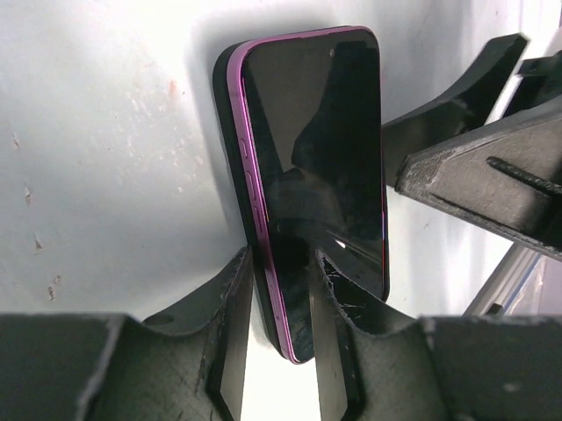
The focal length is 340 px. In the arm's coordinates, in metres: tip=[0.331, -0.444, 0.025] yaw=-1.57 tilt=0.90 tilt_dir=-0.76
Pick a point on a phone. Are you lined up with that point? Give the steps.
Phone: at (301, 123)
Going straight down, the gripper lands at: (279, 253)
Error right in the picture ~ 0.002 m
Error up in the picture ~ 0.055 m
Picture right, in the arm's axes = (cos(yaw), sin(yaw)) = (cos(-1.57), sin(-1.57)) = (0.001, -1.000)
Picture up, in the arm's axes = (-sin(yaw), cos(yaw)) = (1.000, 0.001)
Move = error right * picture right + error up * picture up = 0.002 * (0.001, -1.000) + 0.055 * (1.000, 0.001) = (0.055, -0.002) m
Goal = tip + move = (0.331, -0.444) + (0.055, -0.002) = (0.386, -0.446) m
Length of the move = sqrt(0.055**2 + (-0.002)**2) = 0.055 m
Lined up (within 0.02 m)? 0.055 >= 0.02, so no
